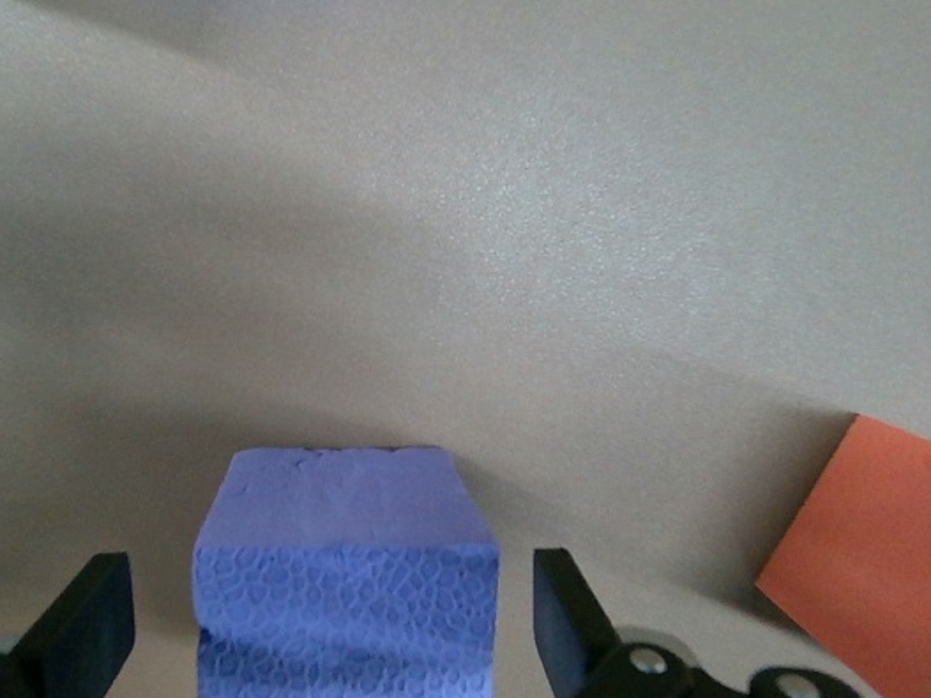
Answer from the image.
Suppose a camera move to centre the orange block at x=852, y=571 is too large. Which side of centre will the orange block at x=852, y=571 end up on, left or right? left
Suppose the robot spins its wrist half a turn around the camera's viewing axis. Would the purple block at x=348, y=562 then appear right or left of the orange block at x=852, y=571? right
